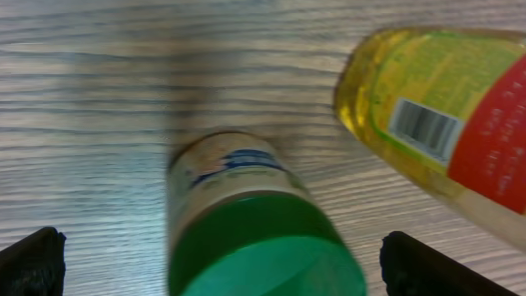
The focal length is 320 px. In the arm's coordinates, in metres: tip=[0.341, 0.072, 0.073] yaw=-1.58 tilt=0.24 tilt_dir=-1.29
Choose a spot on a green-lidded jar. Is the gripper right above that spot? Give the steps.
Green-lidded jar: pixel (262, 257)
Spot straight below the gripper: (231, 246)
Gap right in the image: about 0.007 m
Gap up in the image: about -0.001 m
Image right, in the arm's axes = (cos(yaw), sin(yaw)) = (cos(-1.58), sin(-1.58)) = (-0.009, -1.000)
Image up, in the arm's axes = (-sin(yaw), cos(yaw)) = (1.000, -0.009)
Move = gap right * image right + gap up * image up = 0.007 * (-0.009, -1.000) + (-0.001) * (1.000, -0.009) = (-0.001, -0.007) m
Target = tip + move = (0.341, 0.072) + (-0.001, -0.007) = (0.340, 0.065) m
Distance to move = sqrt((-0.001)^2 + (-0.007)^2) = 0.007 m
Lined up (within 0.02 m)? 0.007 < 0.02, so yes
